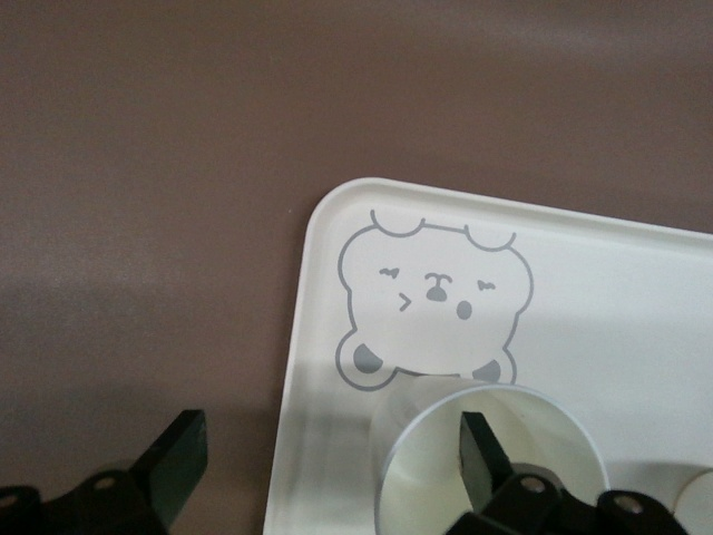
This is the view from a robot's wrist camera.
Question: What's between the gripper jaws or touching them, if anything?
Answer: a white cup, one jaw inside it

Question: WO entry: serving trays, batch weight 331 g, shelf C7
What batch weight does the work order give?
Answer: 331 g

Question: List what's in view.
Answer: A white tray with a cartoon animal drawing, a white cup, part of a round white object at the right edge, black gripper jaws and a brown surface.

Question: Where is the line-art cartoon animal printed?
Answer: on the white tray

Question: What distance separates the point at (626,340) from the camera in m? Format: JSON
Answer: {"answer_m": 0.233}

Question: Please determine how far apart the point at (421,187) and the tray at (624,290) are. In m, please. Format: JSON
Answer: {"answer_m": 0.127}

